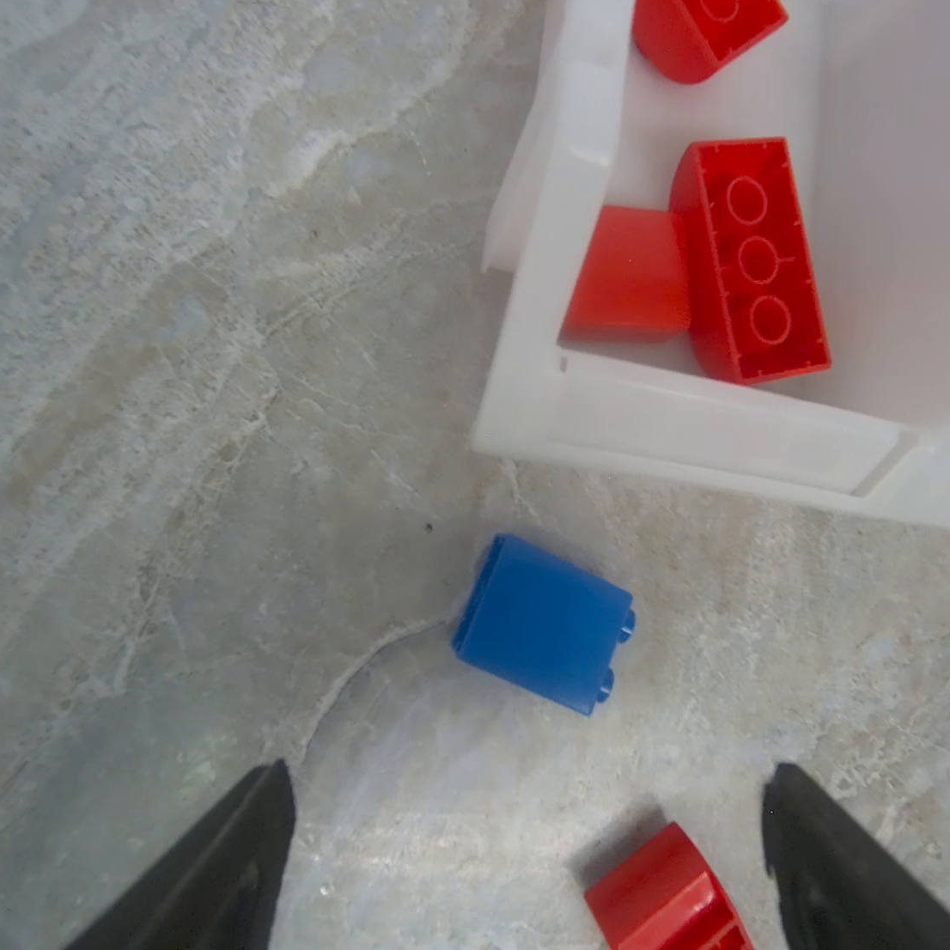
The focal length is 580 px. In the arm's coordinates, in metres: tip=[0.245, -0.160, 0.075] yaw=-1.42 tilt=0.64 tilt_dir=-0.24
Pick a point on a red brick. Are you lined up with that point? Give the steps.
Red brick: pixel (666, 905)
Where the gripper would land if it went straight down: (466, 688)
Error right in the image ≈ 0.048 m
Error up in the image ≈ -0.049 m
Image right, in the arm's axes = (cos(yaw), sin(yaw)) = (cos(-1.42), sin(-1.42)) = (0.150, -0.989)
Image up, in the arm's axes = (-sin(yaw), cos(yaw)) = (0.989, 0.150)
Move = error right × image right + error up × image up = 0.048 × (0.150, -0.989) + (-0.049) × (0.989, 0.150) = (-0.041, -0.055) m
New position = tip + move = (0.245, -0.160) + (-0.041, -0.055) = (0.204, -0.215) m
Distance to move = √((-0.041)² + (-0.055)²) = 0.069 m
Lined up (within 0.02 m)? 0.069 ≥ 0.02, so no
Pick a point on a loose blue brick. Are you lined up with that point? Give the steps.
Loose blue brick: pixel (540, 624)
Where the gripper would land if it went straight down: (466, 688)
Error right in the image ≈ 0.016 m
Error up in the image ≈ 0.017 m
Image right, in the arm's axes = (cos(yaw), sin(yaw)) = (cos(-1.42), sin(-1.42)) = (0.150, -0.989)
Image up, in the arm's axes = (-sin(yaw), cos(yaw)) = (0.989, 0.150)
Move = error right × image right + error up × image up = 0.016 × (0.150, -0.989) + 0.017 × (0.989, 0.150) = (0.019, -0.013) m
New position = tip + move = (0.245, -0.160) + (0.019, -0.013) = (0.264, -0.173) m
Distance to move = √(0.019² + (-0.013)²) = 0.023 m
Lined up (within 0.02 m)? 0.023 ≥ 0.02, so no
